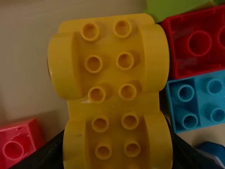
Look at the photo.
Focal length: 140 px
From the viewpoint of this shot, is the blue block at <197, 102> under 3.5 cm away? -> no
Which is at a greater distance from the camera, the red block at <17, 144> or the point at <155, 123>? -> the red block at <17, 144>
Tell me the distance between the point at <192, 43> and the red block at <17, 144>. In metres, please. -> approx. 0.126 m
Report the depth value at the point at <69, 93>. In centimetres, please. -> approx. 6.5 cm
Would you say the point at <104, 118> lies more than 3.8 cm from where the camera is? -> yes
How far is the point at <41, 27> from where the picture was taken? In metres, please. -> approx. 0.089 m
